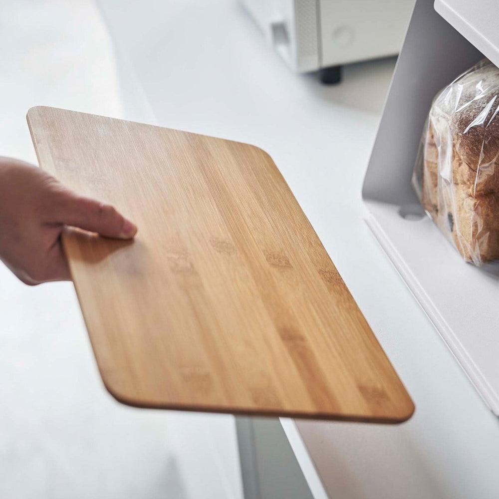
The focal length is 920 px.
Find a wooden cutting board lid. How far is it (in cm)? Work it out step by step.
Position in the image: (210, 280)
Opposite edges: (30, 110), (398, 421)
Size in the image = √((398 − 30)² + (421 − 110)²) = 482 px
True size ≈ 37.0 cm
Distance from the camera = focal length × true size / size in the image = 920 × 37.0 / 482 = 70.6 cm
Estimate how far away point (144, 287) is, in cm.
68.4
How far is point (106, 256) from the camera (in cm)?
70.5
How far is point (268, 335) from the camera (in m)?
0.67
